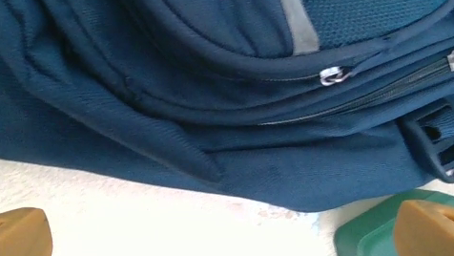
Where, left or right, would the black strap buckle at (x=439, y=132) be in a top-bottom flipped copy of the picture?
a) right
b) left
a
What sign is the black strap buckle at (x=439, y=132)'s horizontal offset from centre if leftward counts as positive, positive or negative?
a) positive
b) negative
b
